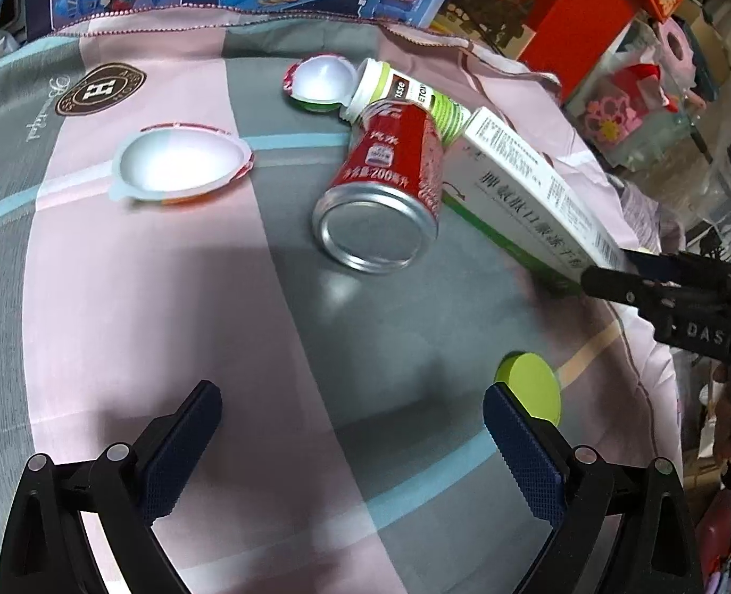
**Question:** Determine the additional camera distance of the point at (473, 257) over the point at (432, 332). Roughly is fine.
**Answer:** 39 millimetres

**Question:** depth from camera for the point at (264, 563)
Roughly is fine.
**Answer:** 92 millimetres

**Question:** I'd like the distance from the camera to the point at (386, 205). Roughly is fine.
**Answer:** 122 millimetres

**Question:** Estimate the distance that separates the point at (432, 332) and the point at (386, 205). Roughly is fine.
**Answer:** 75 millimetres

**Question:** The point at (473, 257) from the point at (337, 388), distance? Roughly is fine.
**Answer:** 127 millimetres

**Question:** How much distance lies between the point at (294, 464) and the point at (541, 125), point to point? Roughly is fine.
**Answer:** 422 millimetres

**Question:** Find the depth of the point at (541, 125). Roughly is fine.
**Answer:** 320 millimetres

